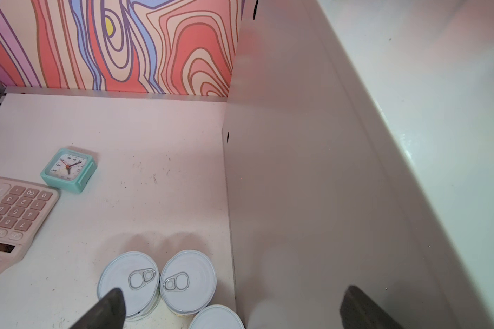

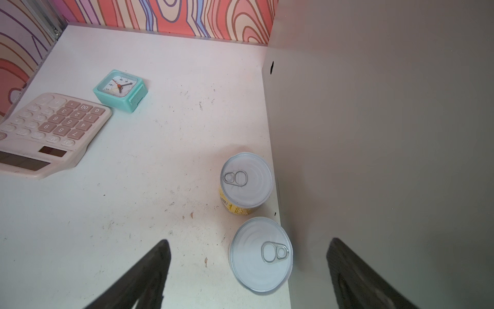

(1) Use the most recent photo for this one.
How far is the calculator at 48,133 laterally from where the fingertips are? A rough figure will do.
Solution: Left by 12 inches.
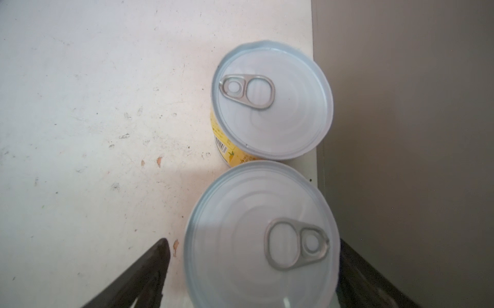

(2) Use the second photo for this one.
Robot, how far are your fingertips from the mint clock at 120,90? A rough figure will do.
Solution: 14 inches.
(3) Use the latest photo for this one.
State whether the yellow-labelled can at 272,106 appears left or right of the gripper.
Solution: Right.
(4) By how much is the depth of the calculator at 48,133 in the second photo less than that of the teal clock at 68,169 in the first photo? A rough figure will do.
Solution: 6 inches.
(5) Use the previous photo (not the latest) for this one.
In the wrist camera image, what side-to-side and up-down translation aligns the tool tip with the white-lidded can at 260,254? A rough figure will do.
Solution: Right by 1 inch / down by 4 inches.
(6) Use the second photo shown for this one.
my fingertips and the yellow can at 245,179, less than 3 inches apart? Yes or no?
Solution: No.
